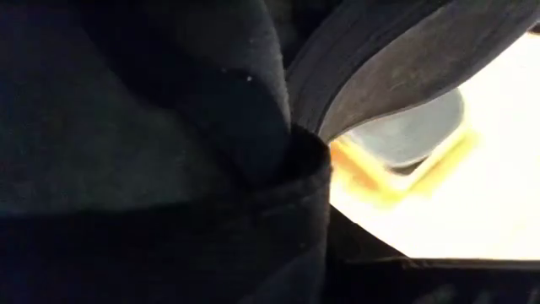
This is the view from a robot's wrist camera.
Next: the surface at column 407, row 289 or the orange bin at pixel column 396, row 172, which is closer to the camera? Reply in plain English.

Of the surface at column 407, row 289 and the orange bin at pixel column 396, row 172, the one in front from the camera's view is the surface at column 407, row 289.

What's the depth to the surface at column 378, row 280, in cm? Reply in plain English.

Along the camera's viewing axis, the surface at column 378, row 280 is 4.2 cm out.

I'd like to know the distance between the surface at column 519, row 142 and the orange bin at pixel column 396, row 172. (Unit: cm) Reply in plain English.

The estimated distance from the orange bin at pixel column 396, row 172 to the surface at column 519, row 142 is 19.0 cm.

How far does the camera sit from the surface at column 438, row 217, in cm? Reply in plain English.

Judging by eye, the surface at column 438, row 217 is 33.0 cm from the camera.

depth from camera for the surface at column 407, row 133
(Unit: cm) Reply in plain English.

From the lens, the surface at column 407, row 133 is about 36.7 cm away.

I'm trying to figure out if the surface at column 519, row 142 or the surface at column 431, row 254 is closer to the camera. Which? Reply in plain English.

Of the surface at column 519, row 142 and the surface at column 431, row 254, the camera is closer to the surface at column 431, row 254.

In this picture, how far from the camera is the surface at column 465, row 241, in cm? Reply in plain English.

The surface at column 465, row 241 is at a depth of 30.7 cm.

How far does the surface at column 407, row 133 sit from the surface at column 465, row 241, in cm? Reply in plain English.

In the real scene, the surface at column 465, row 241 and the surface at column 407, row 133 are separated by 14.6 cm, point to point.

